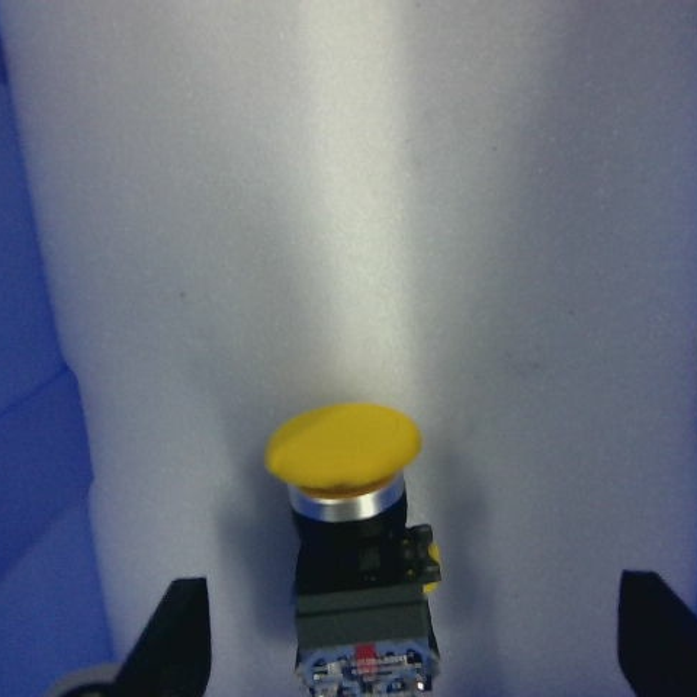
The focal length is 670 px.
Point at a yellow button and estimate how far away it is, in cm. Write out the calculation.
Pixel: (341, 443)
Opposite edges: (266, 451), (420, 451)
Apparent size = 420 - 266 = 154 px
Actual size ~ 3.9 cm
Distance = focal length * actual size / apparent size = 670 * 3.9 / 154 = 17.0 cm
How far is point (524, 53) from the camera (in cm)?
16.5
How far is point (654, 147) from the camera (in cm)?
17.0
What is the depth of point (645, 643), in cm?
13.2
